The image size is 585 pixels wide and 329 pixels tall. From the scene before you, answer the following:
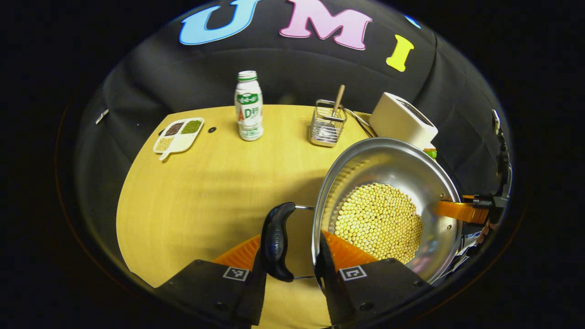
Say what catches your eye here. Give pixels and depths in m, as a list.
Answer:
- black side handle [275, 240]: 0.097 m

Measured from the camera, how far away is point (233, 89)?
468 mm

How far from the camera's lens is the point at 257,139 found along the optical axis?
38.2cm

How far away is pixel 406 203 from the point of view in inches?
7.61

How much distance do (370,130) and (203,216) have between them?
0.577 m

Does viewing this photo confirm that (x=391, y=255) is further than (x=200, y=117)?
No

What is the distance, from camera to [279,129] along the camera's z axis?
16.46 inches

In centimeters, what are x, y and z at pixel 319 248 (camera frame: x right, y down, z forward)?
(2.2, 7.3, 9.8)

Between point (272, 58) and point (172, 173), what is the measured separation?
0.561m

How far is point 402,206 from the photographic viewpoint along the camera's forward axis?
19.0 centimetres

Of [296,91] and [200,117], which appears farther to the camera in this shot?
[296,91]

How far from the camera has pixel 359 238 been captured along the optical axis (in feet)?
0.522

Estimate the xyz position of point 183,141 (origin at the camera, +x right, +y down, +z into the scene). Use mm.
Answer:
(-312, -85, 329)

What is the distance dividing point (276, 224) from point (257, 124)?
298 millimetres

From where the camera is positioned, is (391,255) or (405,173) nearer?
(391,255)

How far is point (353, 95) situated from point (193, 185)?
2.330 feet

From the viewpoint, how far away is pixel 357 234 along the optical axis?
0.536 feet

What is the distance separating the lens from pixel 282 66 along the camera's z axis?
445mm
